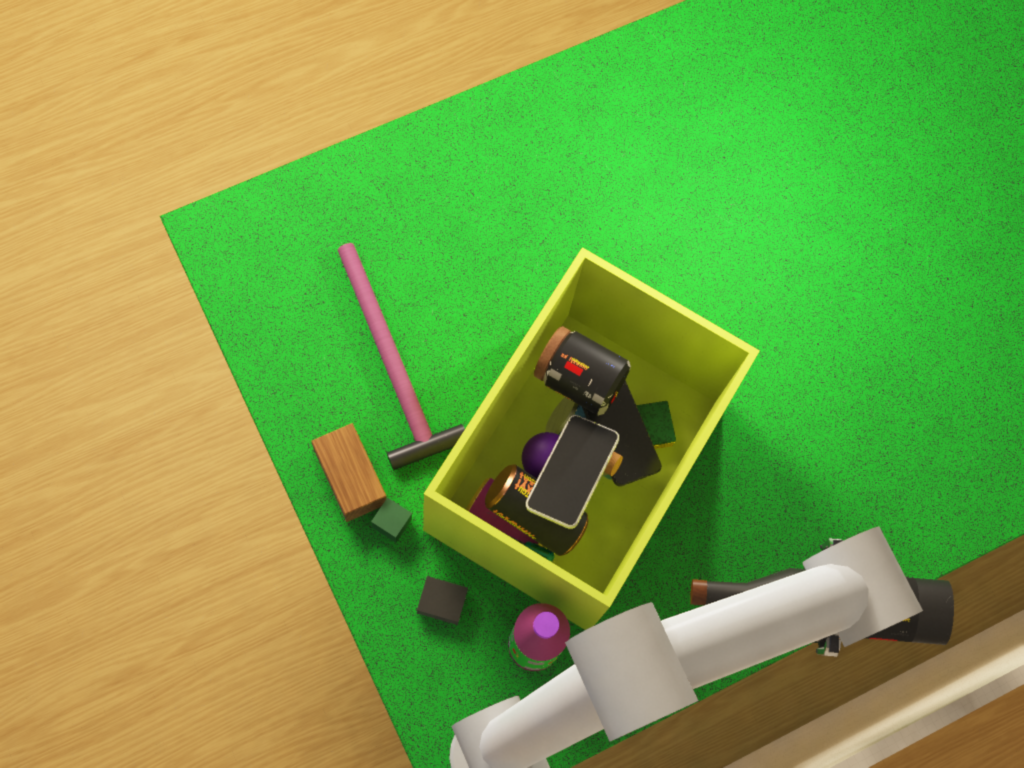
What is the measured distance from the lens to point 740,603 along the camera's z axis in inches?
53.03

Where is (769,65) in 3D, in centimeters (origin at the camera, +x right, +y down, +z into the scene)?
(39.1, -48.4, 220.4)

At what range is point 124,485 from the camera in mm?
2872

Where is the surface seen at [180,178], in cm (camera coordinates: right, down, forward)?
(-70.3, -43.6, 307.6)

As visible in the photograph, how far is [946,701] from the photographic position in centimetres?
179.3

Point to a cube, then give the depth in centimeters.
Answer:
[391, 520], 191.8 centimeters

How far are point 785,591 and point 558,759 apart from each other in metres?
0.611

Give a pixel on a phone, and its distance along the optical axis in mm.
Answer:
[572,471], 1820 mm

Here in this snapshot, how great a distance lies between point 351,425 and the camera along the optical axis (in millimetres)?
1942

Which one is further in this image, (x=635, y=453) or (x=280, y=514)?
(x=280, y=514)

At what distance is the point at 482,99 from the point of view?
215.6 centimetres

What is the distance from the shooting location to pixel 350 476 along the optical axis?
1.921 metres

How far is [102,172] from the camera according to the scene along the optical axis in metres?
3.069

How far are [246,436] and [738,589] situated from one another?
4.745 ft

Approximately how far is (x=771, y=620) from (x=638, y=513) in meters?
0.638

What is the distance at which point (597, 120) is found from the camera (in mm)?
2157

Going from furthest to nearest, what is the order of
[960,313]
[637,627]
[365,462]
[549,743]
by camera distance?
[960,313] > [365,462] > [549,743] > [637,627]

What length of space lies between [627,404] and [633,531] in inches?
7.52

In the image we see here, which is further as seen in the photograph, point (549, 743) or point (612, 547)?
point (612, 547)
